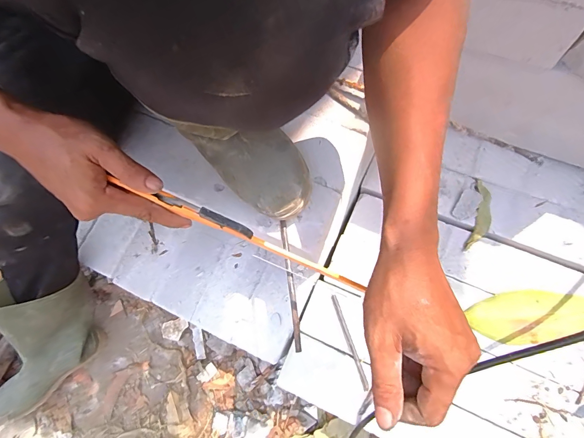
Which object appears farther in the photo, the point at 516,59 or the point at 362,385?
the point at 362,385

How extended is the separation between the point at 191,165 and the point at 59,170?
0.753 ft

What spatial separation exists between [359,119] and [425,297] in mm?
326

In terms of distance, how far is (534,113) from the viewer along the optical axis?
21.61 inches

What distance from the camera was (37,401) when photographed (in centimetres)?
79.9

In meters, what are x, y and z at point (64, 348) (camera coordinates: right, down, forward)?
(-0.509, 0.291, 0.762)

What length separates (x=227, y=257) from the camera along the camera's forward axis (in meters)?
0.689

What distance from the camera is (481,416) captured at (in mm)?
540

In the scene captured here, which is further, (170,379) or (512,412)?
(170,379)

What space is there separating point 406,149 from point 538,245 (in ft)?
1.631

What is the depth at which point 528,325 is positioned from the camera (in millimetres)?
566

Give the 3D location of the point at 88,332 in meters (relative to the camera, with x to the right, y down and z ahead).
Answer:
(-0.481, 0.268, 0.803)

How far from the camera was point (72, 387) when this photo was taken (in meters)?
0.846

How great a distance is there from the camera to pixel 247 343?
24.29 inches

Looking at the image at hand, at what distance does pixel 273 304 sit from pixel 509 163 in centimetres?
53.4

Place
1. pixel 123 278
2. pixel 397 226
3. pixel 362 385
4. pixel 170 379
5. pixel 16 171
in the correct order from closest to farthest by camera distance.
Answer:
pixel 397 226 → pixel 16 171 → pixel 362 385 → pixel 123 278 → pixel 170 379

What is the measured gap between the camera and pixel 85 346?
808 millimetres

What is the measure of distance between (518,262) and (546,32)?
374mm

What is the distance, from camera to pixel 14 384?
2.538 feet

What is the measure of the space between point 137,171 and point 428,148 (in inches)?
9.90

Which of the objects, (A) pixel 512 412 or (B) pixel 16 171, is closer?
(B) pixel 16 171

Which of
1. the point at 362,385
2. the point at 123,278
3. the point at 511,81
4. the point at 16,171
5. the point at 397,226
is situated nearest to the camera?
the point at 397,226

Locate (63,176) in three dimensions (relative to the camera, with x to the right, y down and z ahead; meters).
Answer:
(-0.195, -0.036, 0.291)
